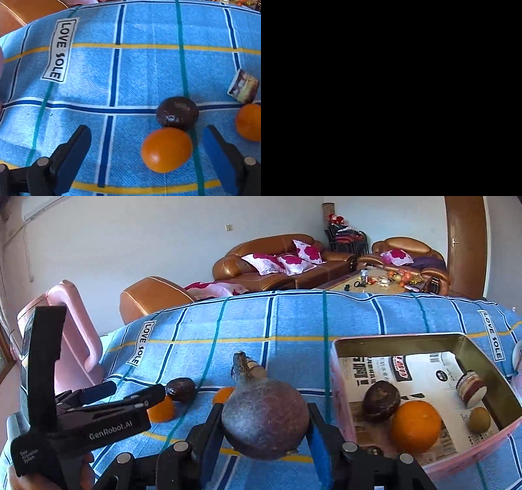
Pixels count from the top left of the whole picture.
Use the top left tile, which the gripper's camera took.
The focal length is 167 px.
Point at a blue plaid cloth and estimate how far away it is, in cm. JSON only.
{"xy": [123, 74], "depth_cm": 18.4}
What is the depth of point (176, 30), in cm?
20.6
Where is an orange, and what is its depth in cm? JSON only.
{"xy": [167, 149], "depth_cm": 10.9}
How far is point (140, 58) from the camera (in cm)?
19.2
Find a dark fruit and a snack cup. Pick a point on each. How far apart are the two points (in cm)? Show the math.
Dark fruit: pixel (177, 112), depth ≈ 13.5 cm
Snack cup: pixel (244, 86), depth ≈ 15.2 cm
Gap in the image plane ≈ 7.9 cm
Depth gap = 15.2 − 13.5 = 1.7 cm
Straight-line distance = √(gap in the image plane² + depth gap²) = √(7.9² + 1.7²) = 8.1 cm
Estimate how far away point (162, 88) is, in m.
0.179
